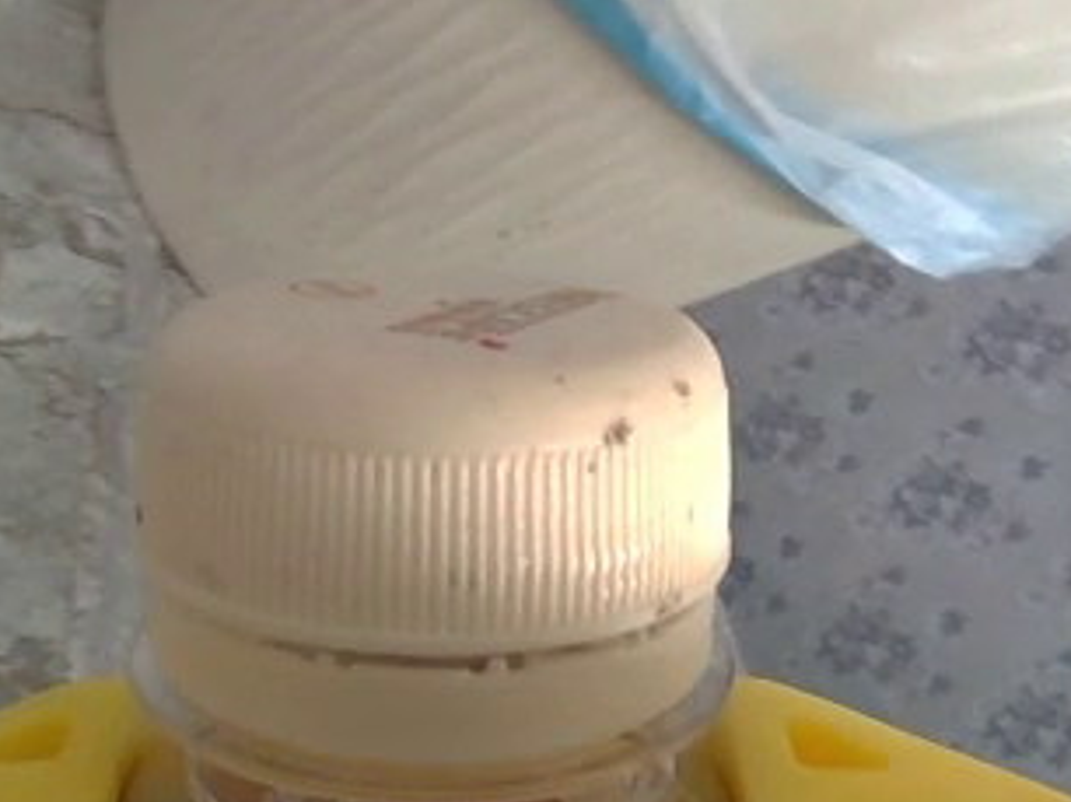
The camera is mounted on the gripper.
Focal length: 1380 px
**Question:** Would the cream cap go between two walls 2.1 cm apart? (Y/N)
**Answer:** N.

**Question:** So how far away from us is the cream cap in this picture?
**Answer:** 6.7 cm.

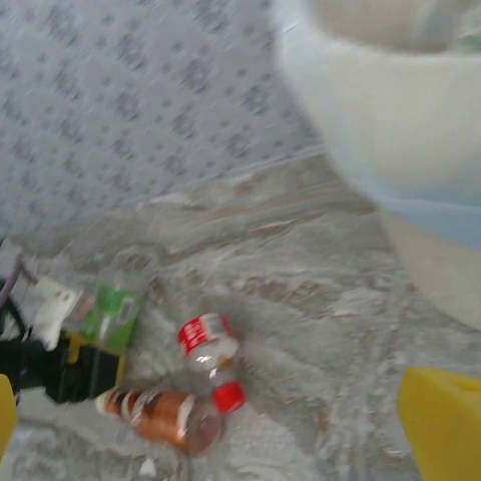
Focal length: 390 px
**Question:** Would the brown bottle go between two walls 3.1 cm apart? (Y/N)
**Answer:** N.

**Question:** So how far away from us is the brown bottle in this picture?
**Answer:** 37.4 cm.

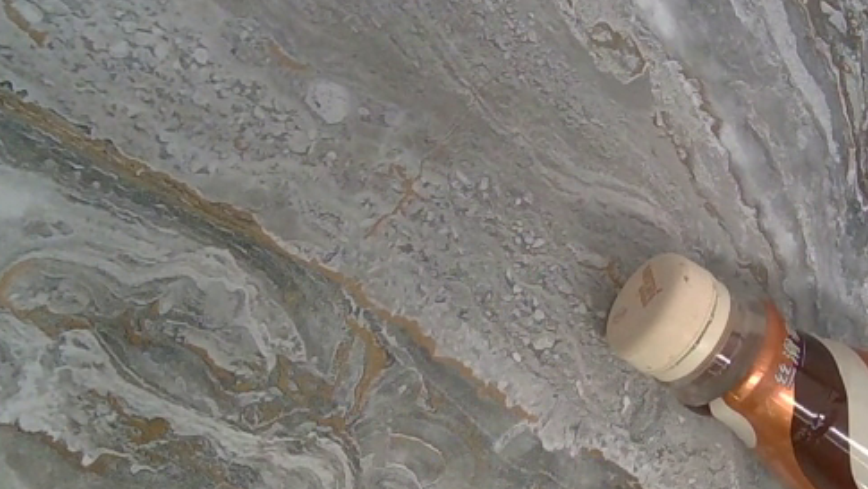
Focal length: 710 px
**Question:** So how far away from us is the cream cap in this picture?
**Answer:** 17.5 cm.

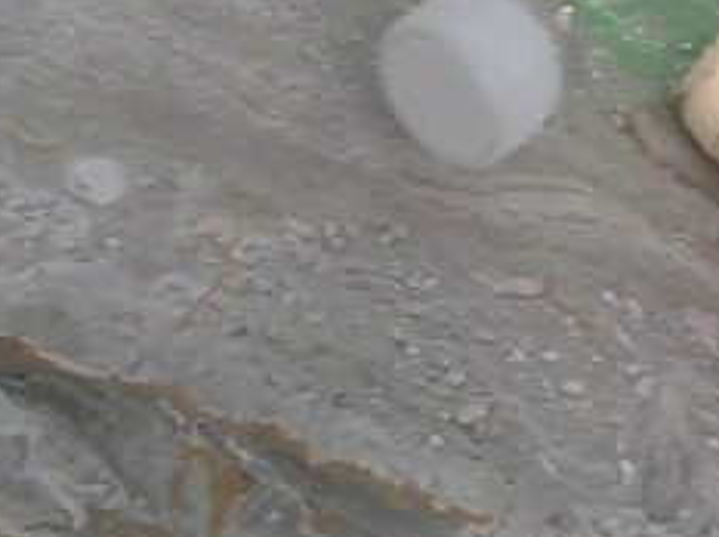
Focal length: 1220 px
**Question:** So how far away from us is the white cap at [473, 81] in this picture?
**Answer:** 21.7 cm.

